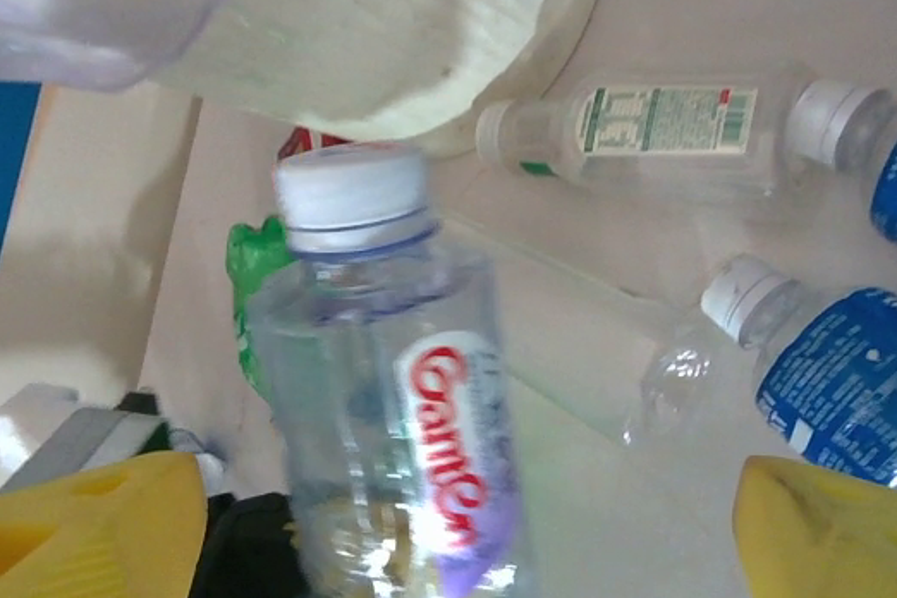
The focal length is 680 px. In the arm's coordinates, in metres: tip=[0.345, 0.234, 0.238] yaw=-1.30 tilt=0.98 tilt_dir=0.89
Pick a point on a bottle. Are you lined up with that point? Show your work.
Bottle: at (402, 418)
Going straight down, the gripper lands at: (849, 456)
Offset right in the picture ~ -0.034 m
Offset up in the picture ~ 0.009 m
Picture right, in the arm's axes = (cos(yaw), sin(yaw)) = (cos(-1.30), sin(-1.30)) = (0.267, -0.964)
Picture up, in the arm's axes = (-sin(yaw), cos(yaw)) = (0.964, 0.267)
Move = offset right * picture right + offset up * picture up = -0.034 * (0.267, -0.964) + 0.009 * (0.964, 0.267) = (0.000, 0.035) m
New position = tip + move = (0.345, 0.234) + (0.000, 0.035) = (0.345, 0.269) m
Distance to move = sqrt(0.000**2 + 0.035**2) = 0.035 m
Lined up (within 0.02 m)? 0.035 >= 0.02, so no
